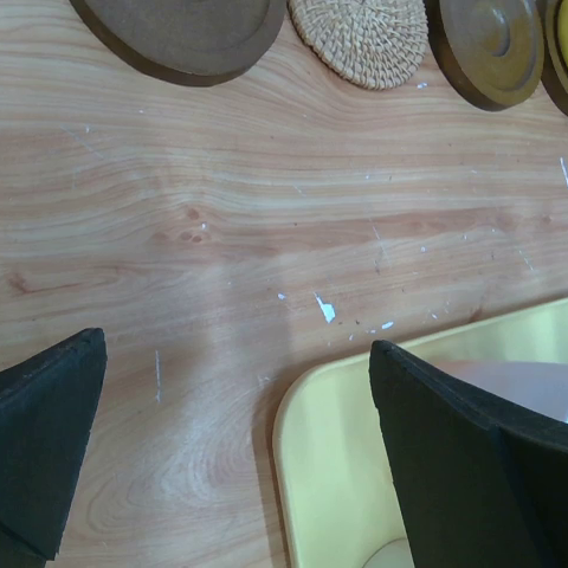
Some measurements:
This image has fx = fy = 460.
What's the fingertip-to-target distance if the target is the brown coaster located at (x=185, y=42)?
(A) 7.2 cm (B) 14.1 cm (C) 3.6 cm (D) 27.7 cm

B

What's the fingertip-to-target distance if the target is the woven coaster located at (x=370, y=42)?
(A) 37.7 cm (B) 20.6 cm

B

